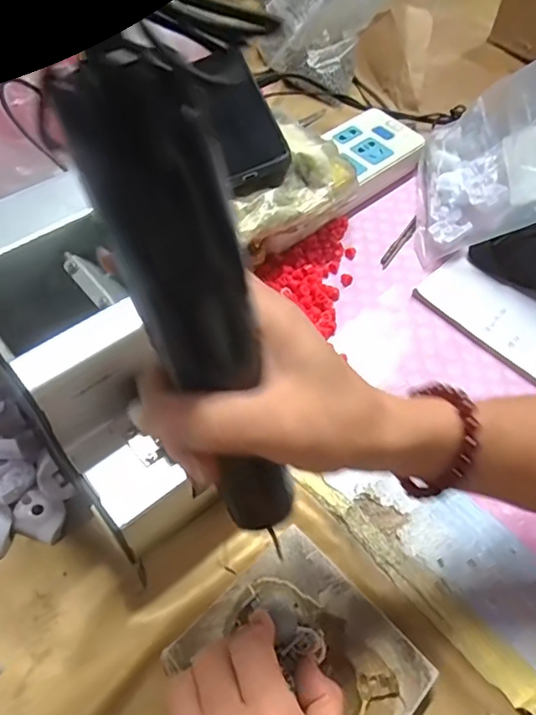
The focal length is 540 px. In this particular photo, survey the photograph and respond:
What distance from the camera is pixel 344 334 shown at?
462 mm

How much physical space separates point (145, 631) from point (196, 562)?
49mm

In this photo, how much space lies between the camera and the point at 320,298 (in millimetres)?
472

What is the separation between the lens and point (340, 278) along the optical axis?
0.50 metres

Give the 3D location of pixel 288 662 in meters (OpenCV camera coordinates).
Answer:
(0.011, 0.162, 0.288)

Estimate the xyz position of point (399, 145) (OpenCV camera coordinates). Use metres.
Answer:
(0.141, -0.228, 0.582)

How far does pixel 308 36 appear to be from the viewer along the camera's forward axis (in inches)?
26.77

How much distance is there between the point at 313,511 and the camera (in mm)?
371

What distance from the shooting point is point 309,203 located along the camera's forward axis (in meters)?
0.46

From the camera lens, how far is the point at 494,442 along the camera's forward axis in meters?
0.23

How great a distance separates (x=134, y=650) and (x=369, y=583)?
5.90 inches

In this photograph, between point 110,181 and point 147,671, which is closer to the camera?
point 110,181

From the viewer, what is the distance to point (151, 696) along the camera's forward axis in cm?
31.0

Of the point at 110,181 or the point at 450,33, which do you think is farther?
the point at 450,33

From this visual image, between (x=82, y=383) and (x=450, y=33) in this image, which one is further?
(x=450, y=33)

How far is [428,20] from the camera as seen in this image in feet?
2.25

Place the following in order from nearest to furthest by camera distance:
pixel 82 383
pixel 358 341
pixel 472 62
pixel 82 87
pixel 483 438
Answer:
pixel 82 87
pixel 483 438
pixel 82 383
pixel 358 341
pixel 472 62

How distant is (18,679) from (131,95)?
12.58 inches

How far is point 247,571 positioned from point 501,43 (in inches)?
35.59

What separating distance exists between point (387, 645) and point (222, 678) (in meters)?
0.11

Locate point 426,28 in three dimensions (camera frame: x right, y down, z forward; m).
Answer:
(0.202, -0.418, 0.689)

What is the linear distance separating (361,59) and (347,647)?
71.9cm

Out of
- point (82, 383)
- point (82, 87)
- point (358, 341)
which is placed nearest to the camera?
point (82, 87)
